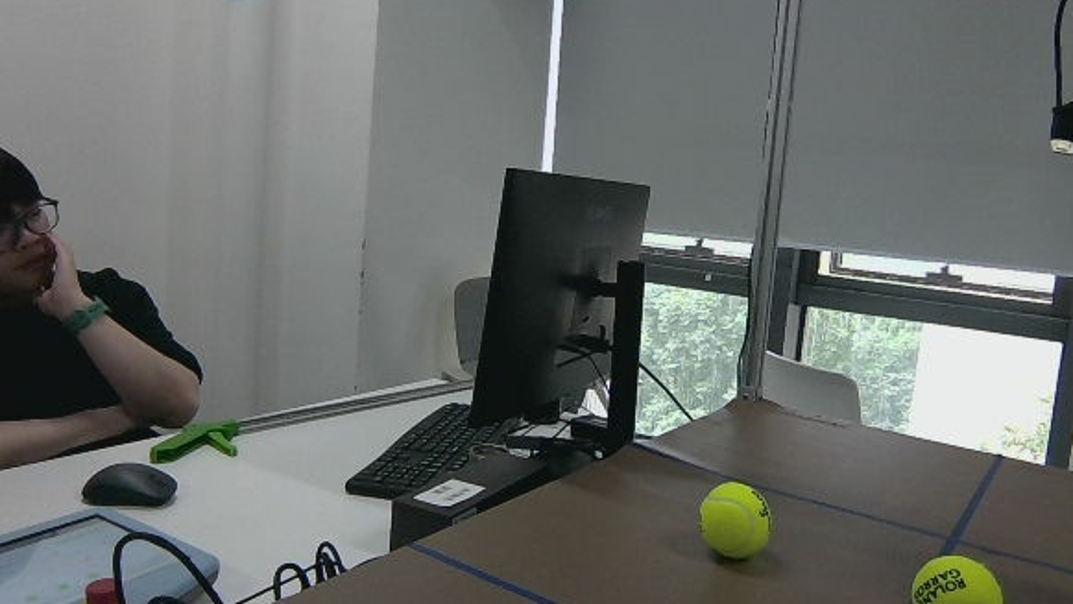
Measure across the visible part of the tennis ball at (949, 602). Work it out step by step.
Real size ≈ 6.5 cm
Opposite edges: (913, 602), (1001, 602)
Apparent size = 1001 - 913 = 88 px
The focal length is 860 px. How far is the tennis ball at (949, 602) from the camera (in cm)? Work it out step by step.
Distance from the camera = focal length * real size / apparent size = 860 * 6.5 / 88 = 63.5 cm
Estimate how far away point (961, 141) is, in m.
2.399
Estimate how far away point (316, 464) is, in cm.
125.3
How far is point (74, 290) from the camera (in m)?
1.328
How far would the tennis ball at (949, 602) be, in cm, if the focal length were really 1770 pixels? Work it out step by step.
Distance from the camera = focal length * real size / apparent size = 1770 * 6.5 / 88 = 130.7 cm
